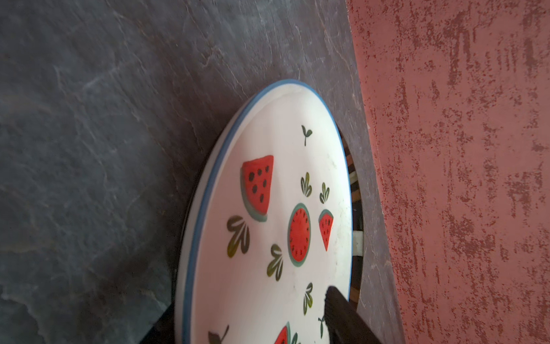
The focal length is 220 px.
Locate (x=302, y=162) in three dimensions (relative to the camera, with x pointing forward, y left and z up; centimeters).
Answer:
(18.5, -2.2, 0.8)

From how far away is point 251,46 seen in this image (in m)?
0.175

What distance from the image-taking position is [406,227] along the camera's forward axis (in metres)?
0.433

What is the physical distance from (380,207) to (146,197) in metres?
0.388

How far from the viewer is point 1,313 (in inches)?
2.75

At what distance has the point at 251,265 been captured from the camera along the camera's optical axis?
13.0cm

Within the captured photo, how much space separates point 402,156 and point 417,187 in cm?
5.5

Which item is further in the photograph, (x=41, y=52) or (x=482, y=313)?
(x=482, y=313)

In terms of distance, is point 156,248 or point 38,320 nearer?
point 38,320

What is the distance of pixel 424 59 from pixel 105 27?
38.3cm

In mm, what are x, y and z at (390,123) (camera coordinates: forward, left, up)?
(388, -190, 76)

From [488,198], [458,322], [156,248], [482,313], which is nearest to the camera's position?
[156,248]

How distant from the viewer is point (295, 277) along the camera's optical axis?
0.168 meters

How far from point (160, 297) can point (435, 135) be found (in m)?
0.405

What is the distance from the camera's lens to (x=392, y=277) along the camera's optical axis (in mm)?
436

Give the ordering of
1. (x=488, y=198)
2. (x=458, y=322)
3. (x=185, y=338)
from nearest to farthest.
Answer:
(x=185, y=338) < (x=488, y=198) < (x=458, y=322)

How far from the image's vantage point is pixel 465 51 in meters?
0.307

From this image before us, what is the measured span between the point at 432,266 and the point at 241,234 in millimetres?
451

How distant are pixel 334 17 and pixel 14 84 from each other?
0.329m

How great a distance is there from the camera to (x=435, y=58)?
32.7 centimetres

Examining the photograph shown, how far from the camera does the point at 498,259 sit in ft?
1.201

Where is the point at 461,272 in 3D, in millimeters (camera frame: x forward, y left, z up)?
(404, -315, -160)

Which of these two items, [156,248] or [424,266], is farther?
[424,266]
